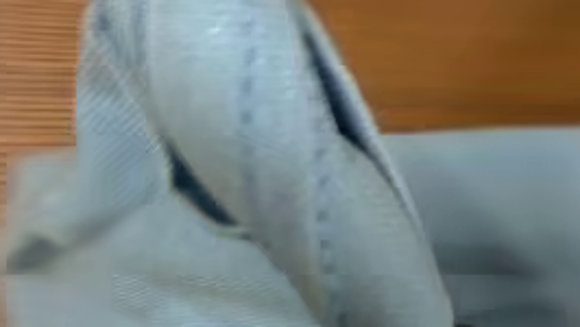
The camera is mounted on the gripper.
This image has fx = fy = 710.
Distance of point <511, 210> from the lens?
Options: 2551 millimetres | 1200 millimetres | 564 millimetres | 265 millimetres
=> 265 millimetres
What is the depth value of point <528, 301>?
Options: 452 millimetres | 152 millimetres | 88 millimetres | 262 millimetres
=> 262 millimetres
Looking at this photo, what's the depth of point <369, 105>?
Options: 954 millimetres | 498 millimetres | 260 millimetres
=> 260 millimetres
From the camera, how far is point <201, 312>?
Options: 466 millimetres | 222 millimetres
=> 222 millimetres
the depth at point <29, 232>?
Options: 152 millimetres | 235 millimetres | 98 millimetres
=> 235 millimetres
